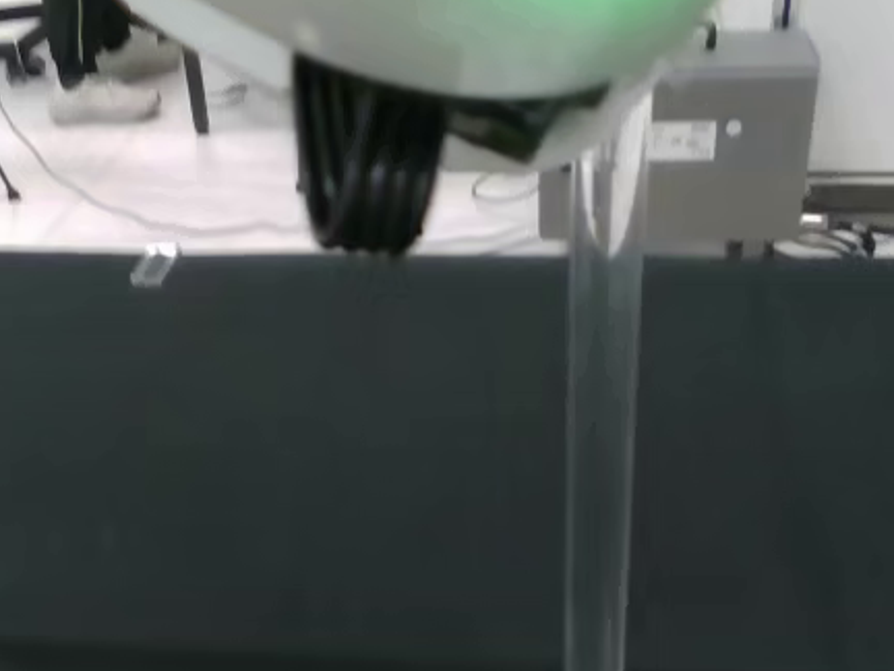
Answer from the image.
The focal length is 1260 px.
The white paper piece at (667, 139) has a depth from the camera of 208.9 centimeters.
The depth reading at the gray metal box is 206.8 centimeters.
